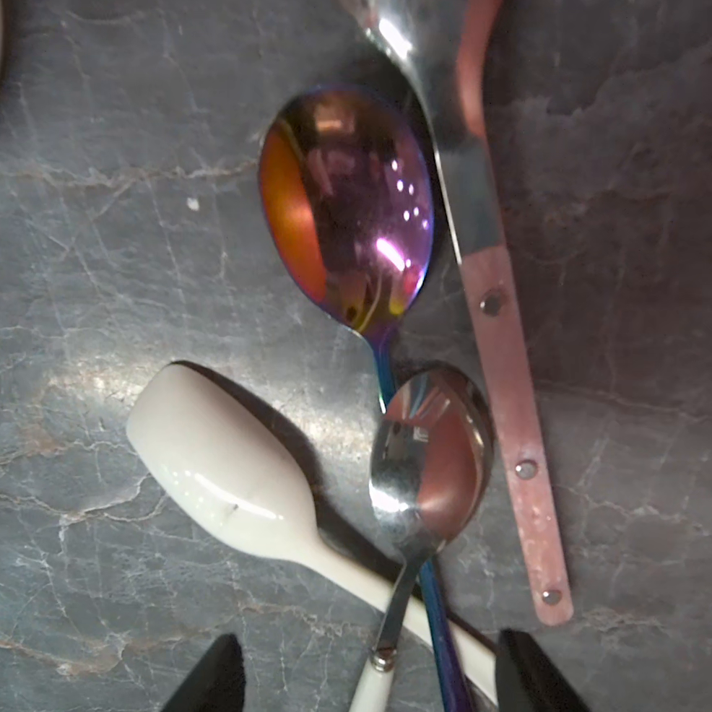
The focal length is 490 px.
After a left-right mirror of this image, would the white ceramic spoon located at (225, 473) sit in the right or left half? -> right
Rotate the picture 270 degrees clockwise. Does the white ceramic spoon located at (225, 473) end up above or below the pink riveted handle located at (512, 383)? -> below
A curtain is lowered over the photo from its top edge. Which of the pink riveted handle located at (512, 383) or the iridescent spoon located at (346, 205) gets covered first? -> the iridescent spoon
